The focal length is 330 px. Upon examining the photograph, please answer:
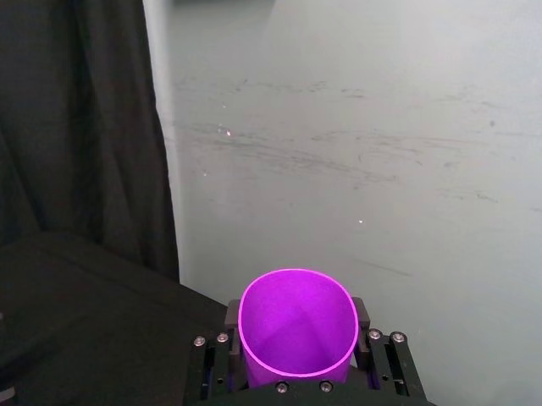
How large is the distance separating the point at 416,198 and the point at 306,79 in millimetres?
293

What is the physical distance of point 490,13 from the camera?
444mm

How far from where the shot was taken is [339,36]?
0.56 meters

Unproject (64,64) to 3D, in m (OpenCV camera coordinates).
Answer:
(-0.406, -0.275, 0.653)

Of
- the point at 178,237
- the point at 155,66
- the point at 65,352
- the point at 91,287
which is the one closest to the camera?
the point at 65,352

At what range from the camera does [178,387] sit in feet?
1.23

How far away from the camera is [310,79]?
0.61m

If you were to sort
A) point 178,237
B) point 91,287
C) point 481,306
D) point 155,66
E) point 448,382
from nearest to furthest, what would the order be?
point 91,287, point 481,306, point 448,382, point 155,66, point 178,237

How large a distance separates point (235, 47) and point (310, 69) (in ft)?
0.58

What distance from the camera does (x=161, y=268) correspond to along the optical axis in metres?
0.94

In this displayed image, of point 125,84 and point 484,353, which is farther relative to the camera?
point 125,84

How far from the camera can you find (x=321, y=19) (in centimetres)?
56.4

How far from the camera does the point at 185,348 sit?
1.393ft

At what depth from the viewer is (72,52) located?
0.66m

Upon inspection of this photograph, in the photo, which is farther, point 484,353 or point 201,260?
point 201,260

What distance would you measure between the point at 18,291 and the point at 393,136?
0.67 metres

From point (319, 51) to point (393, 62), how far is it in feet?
0.43

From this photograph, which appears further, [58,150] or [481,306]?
[58,150]

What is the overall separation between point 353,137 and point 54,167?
61.6cm

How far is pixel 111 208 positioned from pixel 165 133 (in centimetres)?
23.2

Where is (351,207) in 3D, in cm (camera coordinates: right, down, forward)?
(16.0, 0.8, 65.7)

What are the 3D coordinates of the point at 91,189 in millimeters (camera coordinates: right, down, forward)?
(-419, -32, 776)

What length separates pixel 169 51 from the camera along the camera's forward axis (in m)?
0.77
